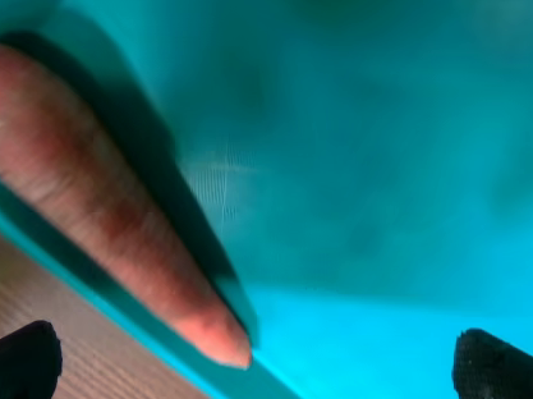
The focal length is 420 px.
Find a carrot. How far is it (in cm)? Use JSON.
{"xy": [22, 122], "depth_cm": 9.3}
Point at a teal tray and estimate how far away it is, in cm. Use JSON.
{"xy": [386, 124], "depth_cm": 11.2}
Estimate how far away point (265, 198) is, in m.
0.127
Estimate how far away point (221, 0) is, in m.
0.100
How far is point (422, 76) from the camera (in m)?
0.105
